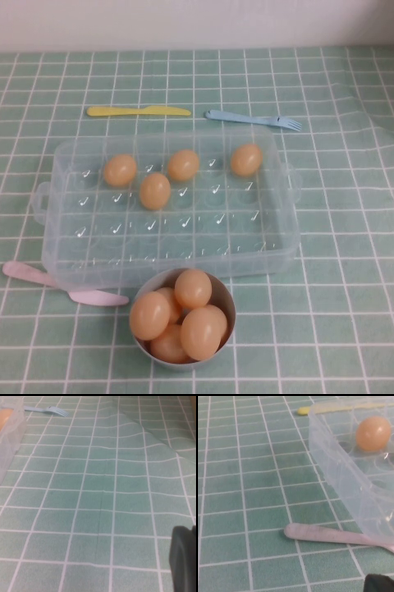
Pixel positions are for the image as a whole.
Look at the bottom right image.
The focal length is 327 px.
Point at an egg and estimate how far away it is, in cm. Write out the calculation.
Pixel: (373, 432)
Edges: (373, 416), (373, 452)
Apparent size = 452 - 416 = 36 px
Actual size: about 4.7 cm
Depth = focal length * actual size / apparent size = 327 * 4.7 / 36 = 42.7 cm
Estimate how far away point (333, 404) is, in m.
0.45
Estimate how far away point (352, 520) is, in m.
0.33
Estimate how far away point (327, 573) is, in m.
0.28
